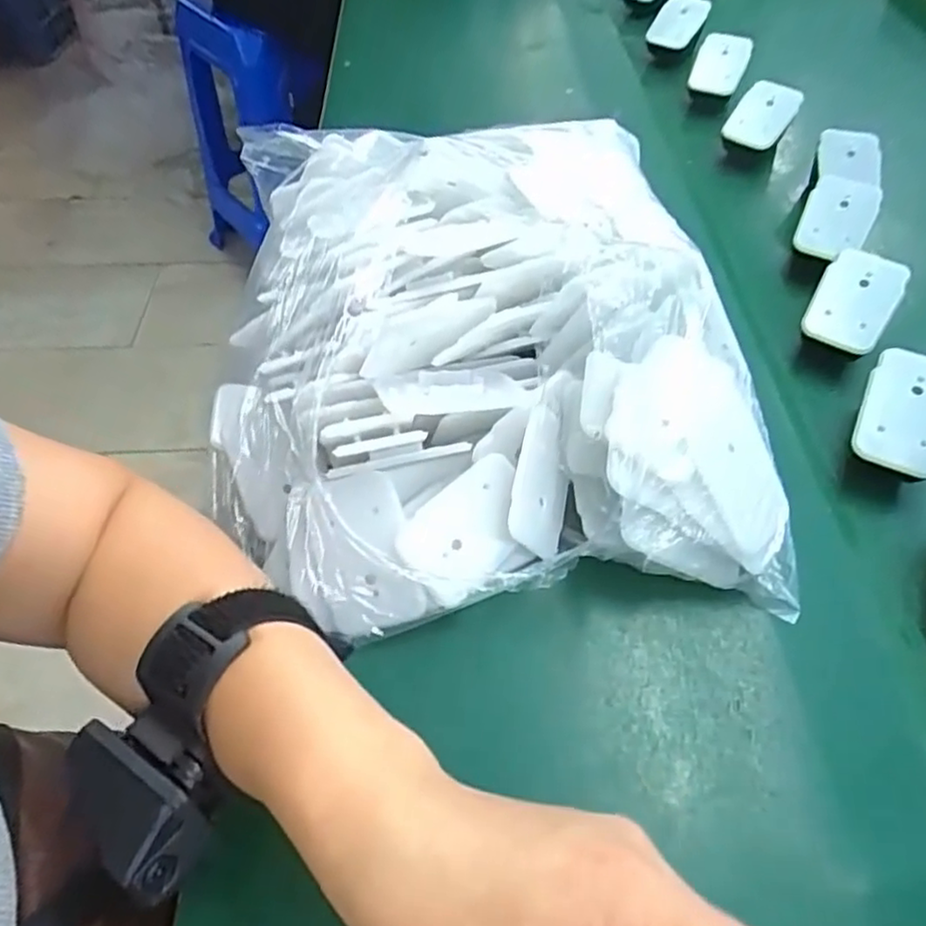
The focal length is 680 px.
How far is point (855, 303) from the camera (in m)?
0.397
